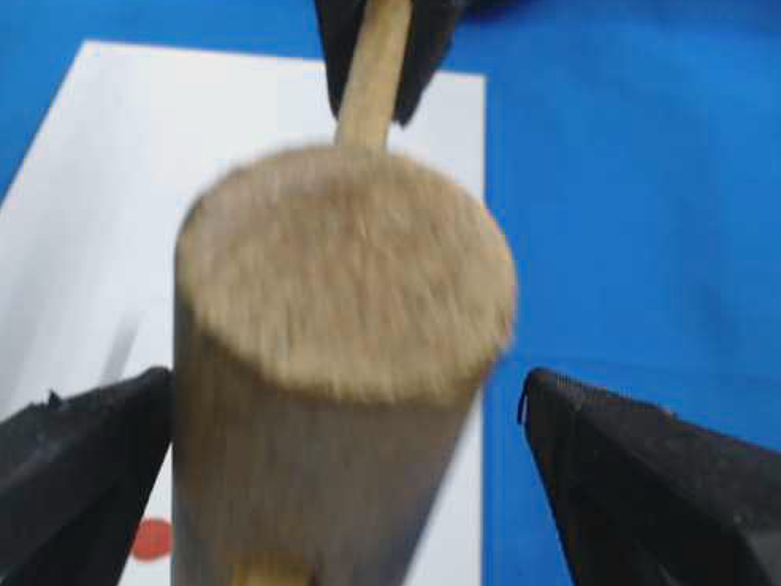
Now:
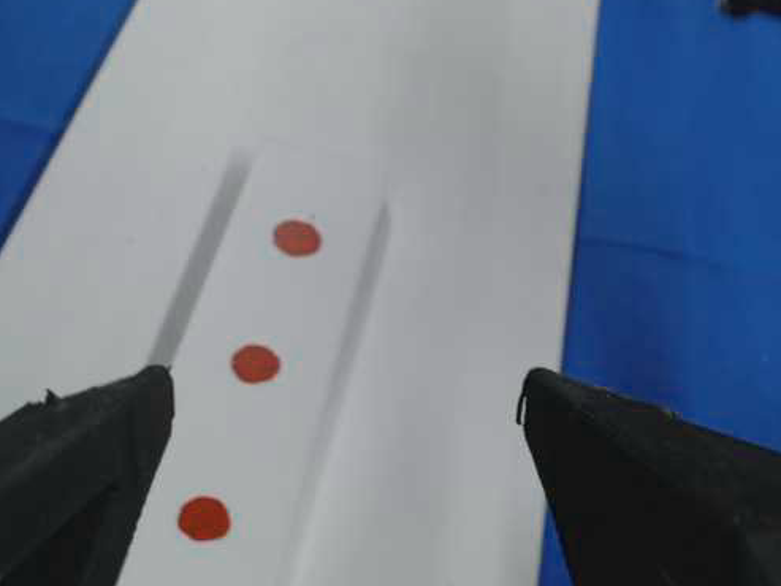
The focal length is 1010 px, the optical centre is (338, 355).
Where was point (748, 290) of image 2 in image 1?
[670, 391]
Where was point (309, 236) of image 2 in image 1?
hidden
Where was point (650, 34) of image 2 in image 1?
[540, 146]
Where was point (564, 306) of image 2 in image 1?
[482, 433]
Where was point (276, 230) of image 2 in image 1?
hidden
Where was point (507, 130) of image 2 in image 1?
hidden
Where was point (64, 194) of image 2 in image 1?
out of view
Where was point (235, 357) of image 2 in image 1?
hidden
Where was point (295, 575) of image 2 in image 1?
out of view
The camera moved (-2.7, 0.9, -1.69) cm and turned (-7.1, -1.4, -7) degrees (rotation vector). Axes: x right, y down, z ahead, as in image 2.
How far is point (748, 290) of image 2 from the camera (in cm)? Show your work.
In image 1: (670, 391)
Lens distortion: small
Corrected for the turn = (670, 391) rotated by (7.1, 1.4, 7) degrees = (699, 308)
Disparity in x = 699 - 748 = -49 px
Pixels from centre = 699 - 338 = 361 px
Depth = (focal length * move right - pixels from centre * move ahead) / disparity = (1010 * (-2.7) - 361 * (-1.69)) / (-49) = (-2727 - (-610.09)) / (-49) = -2116.91 / (-49) = 43.2 cm
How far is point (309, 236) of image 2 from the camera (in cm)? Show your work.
In image 1: hidden, so can't triangulate
Estimated depth ~ 39.2 cm
